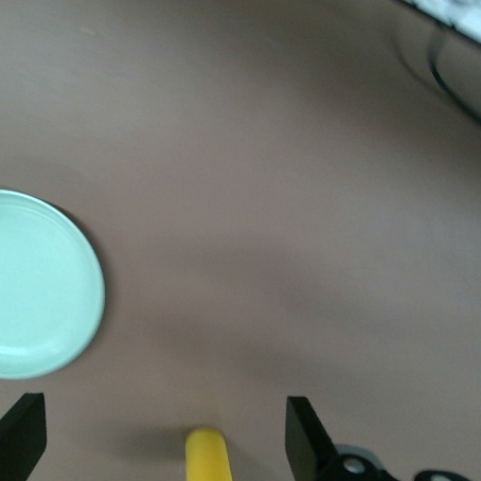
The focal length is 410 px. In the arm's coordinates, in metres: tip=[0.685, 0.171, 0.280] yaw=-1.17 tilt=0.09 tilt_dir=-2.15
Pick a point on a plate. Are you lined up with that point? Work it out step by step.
Plate: pixel (4, 283)
Going straight down, the gripper lands at: (170, 261)
Gap right in the image ≈ -0.177 m
Gap up in the image ≈ -0.018 m
Image right, in the arm's axes = (cos(yaw), sin(yaw)) = (cos(-1.17), sin(-1.17)) = (0.390, -0.921)
Image up, in the arm's axes = (-sin(yaw), cos(yaw)) = (0.921, 0.390)
Move = gap right × image right + gap up × image up = -0.177 × (0.390, -0.921) + (-0.018) × (0.921, 0.390) = (-0.086, 0.156) m
New position = tip + move = (0.685, 0.171) + (-0.086, 0.156) = (0.599, 0.327) m
Length of the move = √((-0.086)² + 0.156²) = 0.178 m
Lined up (within 0.02 m)? 0.178 ≥ 0.02, so no
